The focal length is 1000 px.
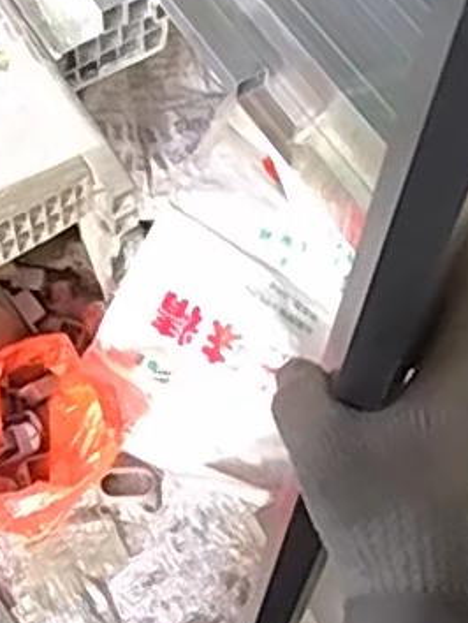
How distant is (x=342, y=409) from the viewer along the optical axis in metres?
0.420

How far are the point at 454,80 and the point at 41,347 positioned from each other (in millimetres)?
1193

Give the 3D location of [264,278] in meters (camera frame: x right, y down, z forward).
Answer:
(0.045, -0.049, 1.509)

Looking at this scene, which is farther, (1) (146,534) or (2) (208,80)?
(2) (208,80)

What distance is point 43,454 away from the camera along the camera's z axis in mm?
1434

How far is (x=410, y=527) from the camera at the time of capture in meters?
0.412

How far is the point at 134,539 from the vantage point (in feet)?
4.742

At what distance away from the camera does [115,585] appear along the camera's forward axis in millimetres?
1424

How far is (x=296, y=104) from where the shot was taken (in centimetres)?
109.2

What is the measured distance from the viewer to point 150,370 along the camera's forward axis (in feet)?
4.913

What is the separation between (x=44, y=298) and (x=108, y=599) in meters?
0.465

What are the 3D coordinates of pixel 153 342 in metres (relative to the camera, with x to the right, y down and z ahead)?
(-0.121, 0.046, 1.501)

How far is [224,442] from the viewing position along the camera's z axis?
1494mm

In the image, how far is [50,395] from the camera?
4.782ft

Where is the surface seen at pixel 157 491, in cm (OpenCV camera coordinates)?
(-11.3, 26.4, 146.8)

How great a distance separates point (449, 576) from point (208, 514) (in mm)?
1075

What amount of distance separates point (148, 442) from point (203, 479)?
0.317ft

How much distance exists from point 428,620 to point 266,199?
1224 millimetres

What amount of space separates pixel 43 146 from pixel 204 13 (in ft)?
1.014
